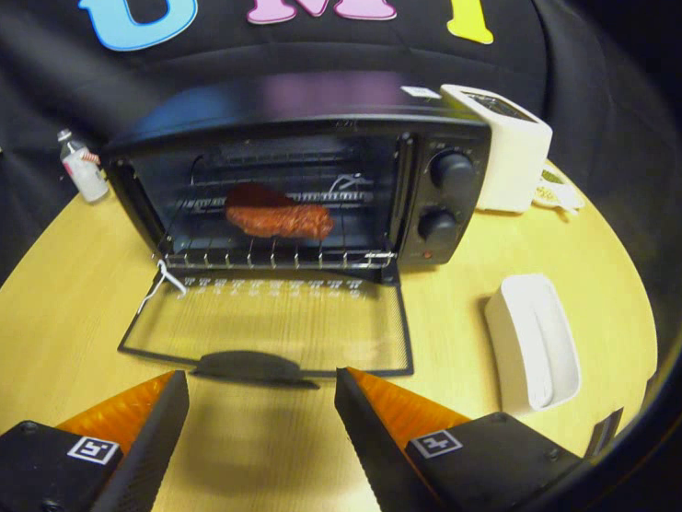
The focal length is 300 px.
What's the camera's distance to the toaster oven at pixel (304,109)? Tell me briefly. 203 mm or so.
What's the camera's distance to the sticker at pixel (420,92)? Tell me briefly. 244 mm or so.
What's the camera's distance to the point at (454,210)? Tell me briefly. 255 mm or so.
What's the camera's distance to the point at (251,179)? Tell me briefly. 368 mm or so.
